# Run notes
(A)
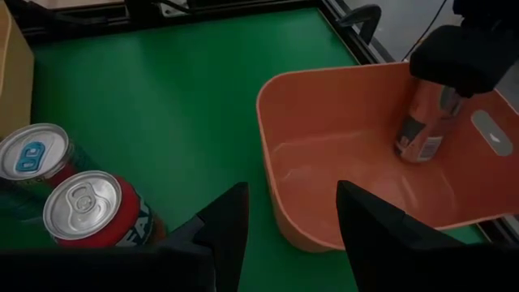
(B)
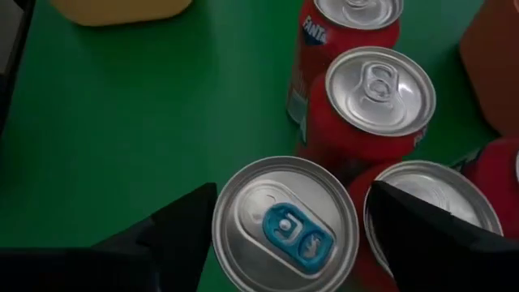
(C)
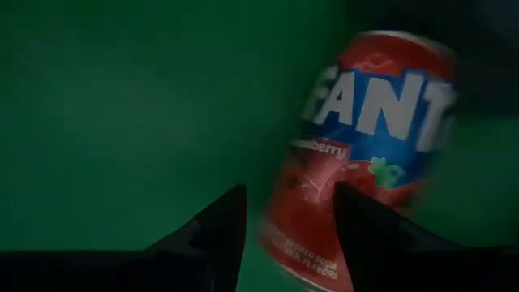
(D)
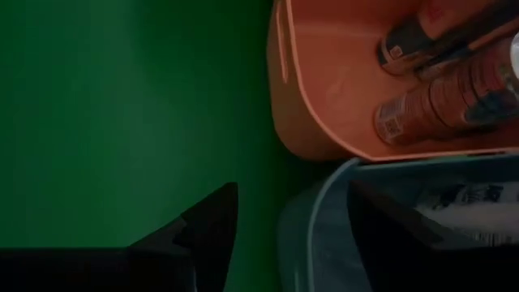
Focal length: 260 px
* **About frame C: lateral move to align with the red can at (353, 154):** 29 millimetres right
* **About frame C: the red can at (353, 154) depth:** 114 millimetres
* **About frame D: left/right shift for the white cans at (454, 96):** 135 millimetres right
